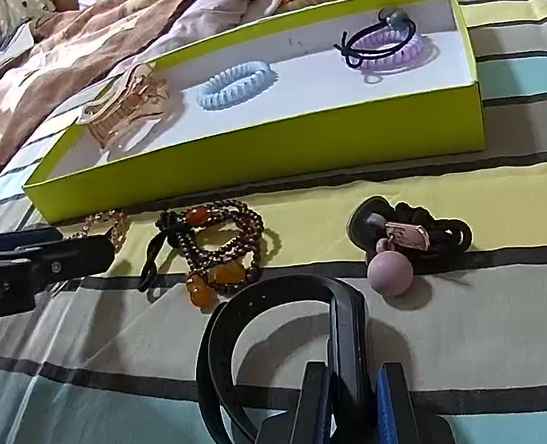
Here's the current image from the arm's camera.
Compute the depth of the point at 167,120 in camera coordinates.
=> Roughly 32.6 cm.
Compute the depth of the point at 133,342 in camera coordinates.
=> Roughly 18.4 cm.
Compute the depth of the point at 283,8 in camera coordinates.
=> Roughly 90.1 cm.
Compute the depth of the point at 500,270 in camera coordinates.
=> Roughly 14.0 cm.
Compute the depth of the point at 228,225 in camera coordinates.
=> Roughly 21.1 cm.
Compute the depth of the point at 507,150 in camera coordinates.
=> Roughly 17.8 cm.
